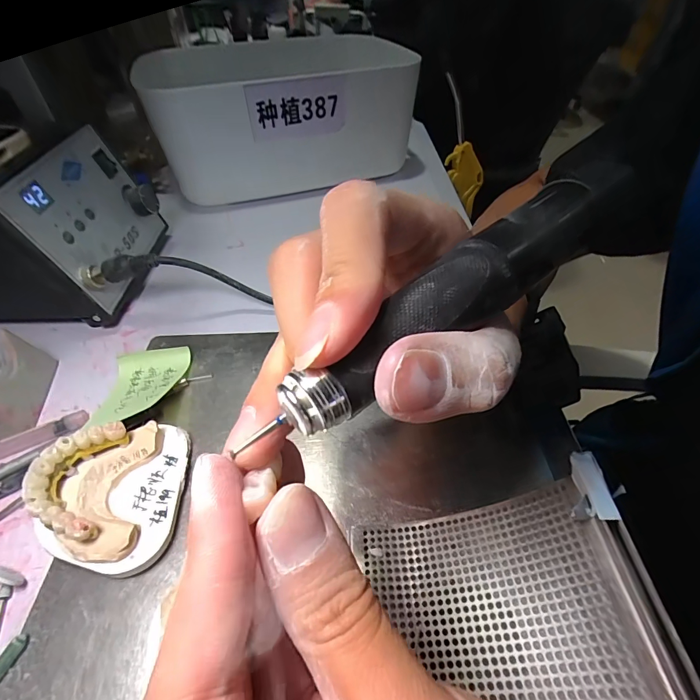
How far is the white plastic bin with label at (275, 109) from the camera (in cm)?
48.6
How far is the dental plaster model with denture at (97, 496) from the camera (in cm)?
19.9
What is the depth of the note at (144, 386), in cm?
25.6
